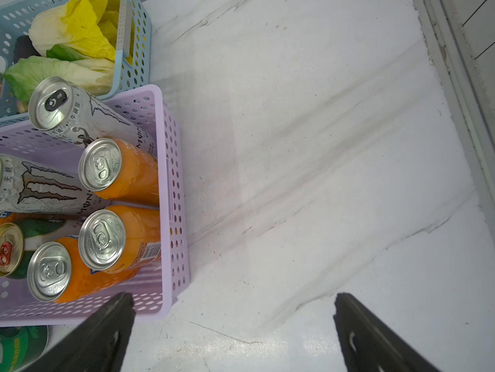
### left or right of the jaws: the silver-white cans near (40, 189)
I'd say left.

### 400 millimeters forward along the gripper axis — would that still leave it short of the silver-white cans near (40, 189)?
No

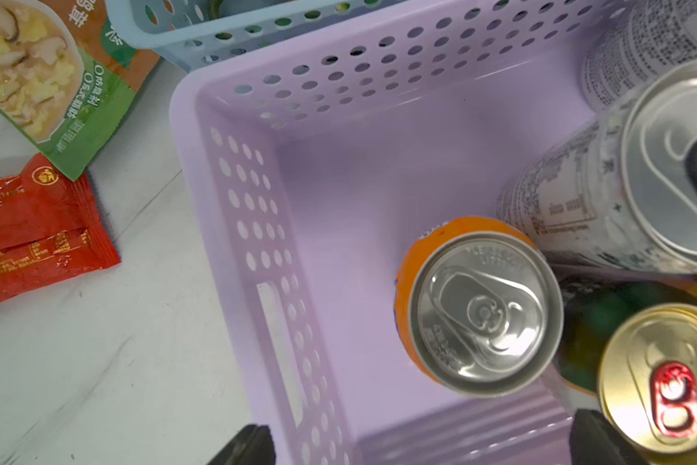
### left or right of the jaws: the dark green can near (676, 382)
I'd say right.

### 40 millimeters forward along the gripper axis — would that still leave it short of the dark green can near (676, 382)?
No

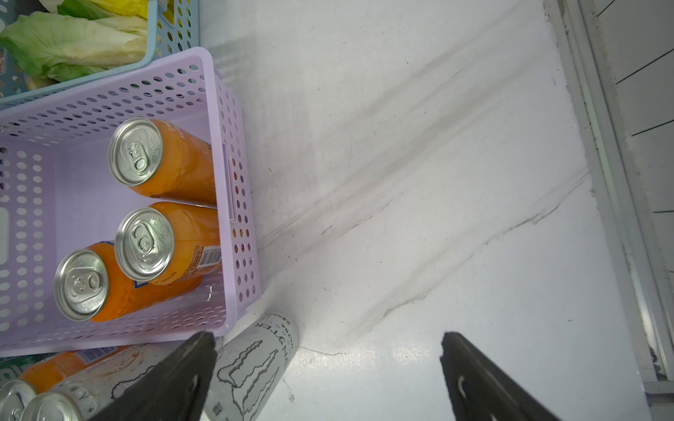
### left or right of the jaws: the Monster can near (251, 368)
I'd say left.

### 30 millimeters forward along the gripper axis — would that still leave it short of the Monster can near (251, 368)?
Yes

